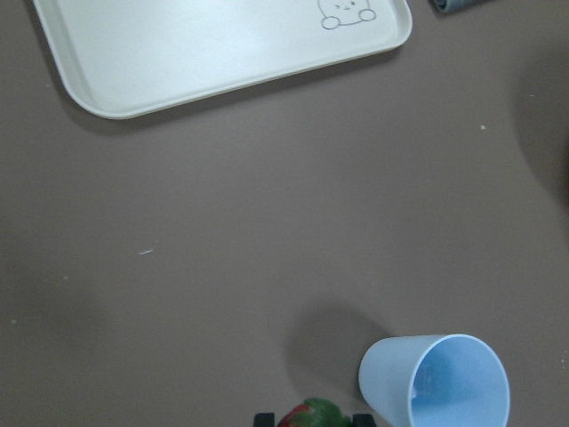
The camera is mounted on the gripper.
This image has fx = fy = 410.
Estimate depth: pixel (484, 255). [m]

0.377 metres

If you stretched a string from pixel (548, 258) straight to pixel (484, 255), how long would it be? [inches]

3.1 inches

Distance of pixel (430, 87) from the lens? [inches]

15.4 inches

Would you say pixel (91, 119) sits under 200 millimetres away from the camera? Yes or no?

no

